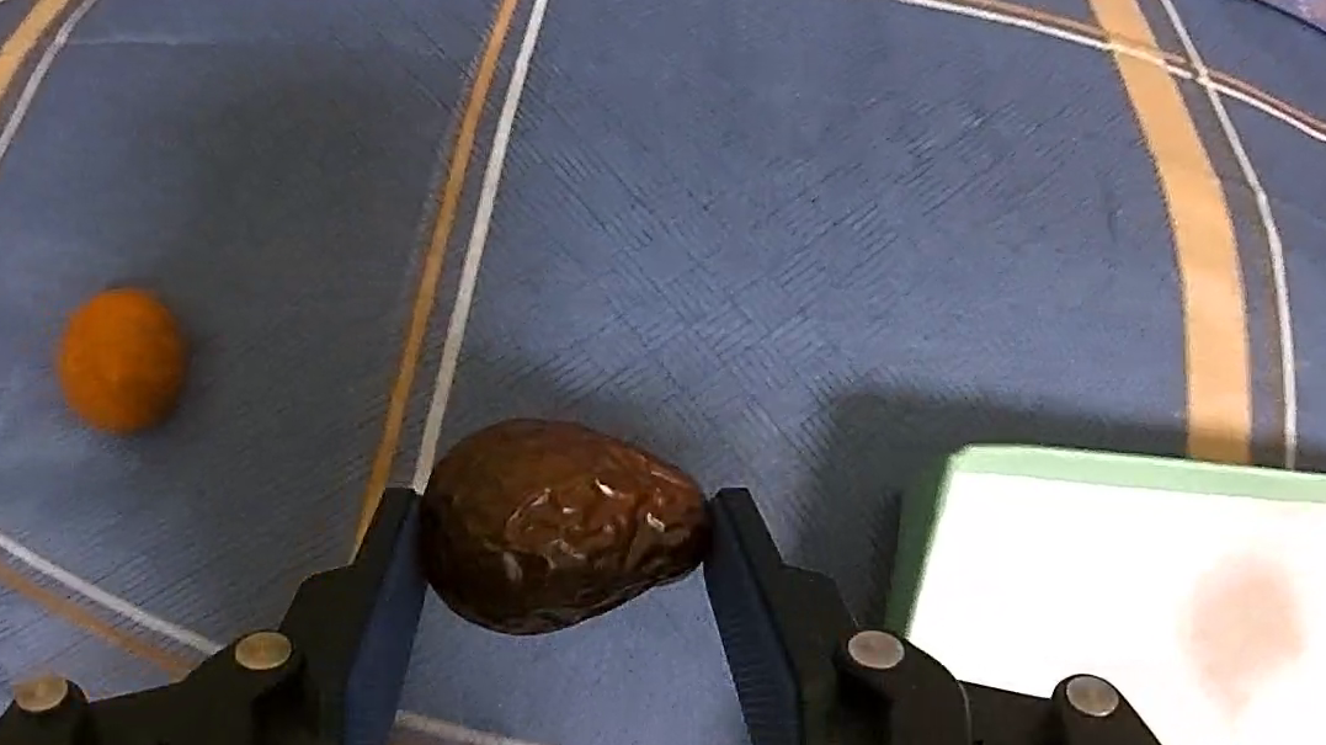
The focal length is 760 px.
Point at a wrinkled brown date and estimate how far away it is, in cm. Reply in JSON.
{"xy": [546, 521], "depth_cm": 9.9}
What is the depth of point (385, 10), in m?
0.23
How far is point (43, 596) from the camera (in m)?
0.16
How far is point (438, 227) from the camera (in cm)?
18.8
